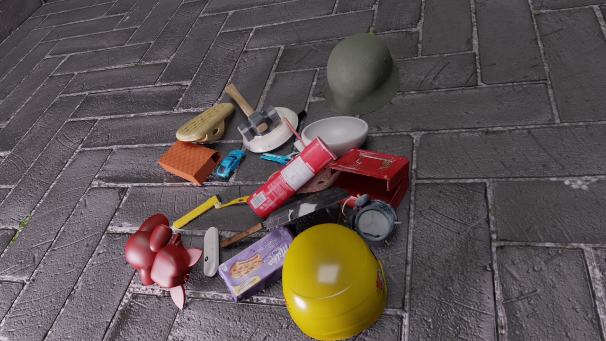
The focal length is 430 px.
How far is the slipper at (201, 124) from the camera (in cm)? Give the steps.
Edges: (177, 139), (233, 105)
True size parallel to the image plane ~ 20.5 cm
Apparent size = sqrt((233 - 177)**2 + (139 - 105)**2) = 66 px
Depth = focal length * true size / apparent size = 430 * 20.5 / 66 = 133.6 cm
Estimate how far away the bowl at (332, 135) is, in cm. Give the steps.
Edges: (303, 143), (368, 130)
True size parallel to the image plane ~ 17.7 cm
Apparent size = sqrt((368 - 303)**2 + (143 - 130)**2) = 66 px
Depth = focal length * true size / apparent size = 430 * 17.7 / 66 = 115.3 cm
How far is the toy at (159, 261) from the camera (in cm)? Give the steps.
Edges: (125, 245), (185, 301)
True size parallel to the image plane ~ 19.2 cm
Apparent size = sqrt((185 - 125)**2 + (301 - 245)**2) = 82 px
Depth = focal length * true size / apparent size = 430 * 19.2 / 82 = 100.7 cm
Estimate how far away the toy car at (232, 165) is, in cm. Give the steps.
Edges: (241, 150), (219, 176)
True size parallel to the image plane ~ 10.0 cm
Apparent size = sqrt((241 - 219)**2 + (176 - 150)**2) = 34 px
Depth = focal length * true size / apparent size = 430 * 10.0 / 34 = 126.5 cm
